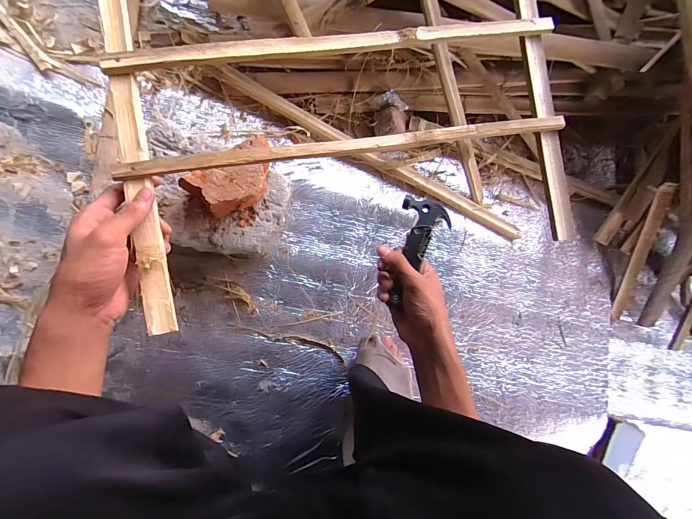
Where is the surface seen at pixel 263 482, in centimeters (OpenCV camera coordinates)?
(-12.9, 34.9, 50.3)

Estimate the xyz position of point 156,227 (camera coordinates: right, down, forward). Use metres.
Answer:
(-0.191, -0.032, 0.325)

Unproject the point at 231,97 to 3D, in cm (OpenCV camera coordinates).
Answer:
(-18.9, -26.9, 53.3)

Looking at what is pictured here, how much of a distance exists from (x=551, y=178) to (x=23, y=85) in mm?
755

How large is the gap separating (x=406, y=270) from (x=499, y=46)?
1.378ft

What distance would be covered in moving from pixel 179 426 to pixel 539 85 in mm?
530

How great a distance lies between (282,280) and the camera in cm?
52.3

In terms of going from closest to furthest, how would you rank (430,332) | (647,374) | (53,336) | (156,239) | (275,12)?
1. (53,336)
2. (156,239)
3. (430,332)
4. (275,12)
5. (647,374)

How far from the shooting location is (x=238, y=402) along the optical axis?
50.0 centimetres

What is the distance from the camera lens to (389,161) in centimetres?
54.4

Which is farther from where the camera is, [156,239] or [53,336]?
[156,239]

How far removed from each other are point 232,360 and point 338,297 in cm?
19.3

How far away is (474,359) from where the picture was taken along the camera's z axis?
0.554m

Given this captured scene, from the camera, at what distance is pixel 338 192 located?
0.539 meters

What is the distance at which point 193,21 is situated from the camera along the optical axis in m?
0.536

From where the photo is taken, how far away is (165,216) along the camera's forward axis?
0.410 m

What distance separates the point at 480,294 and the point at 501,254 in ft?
0.265

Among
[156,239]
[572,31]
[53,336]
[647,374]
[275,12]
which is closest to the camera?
[53,336]

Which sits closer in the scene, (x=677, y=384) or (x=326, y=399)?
(x=326, y=399)

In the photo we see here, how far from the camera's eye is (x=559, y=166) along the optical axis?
41.4 cm

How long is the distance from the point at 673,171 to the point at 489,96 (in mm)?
316

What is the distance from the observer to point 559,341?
571 mm
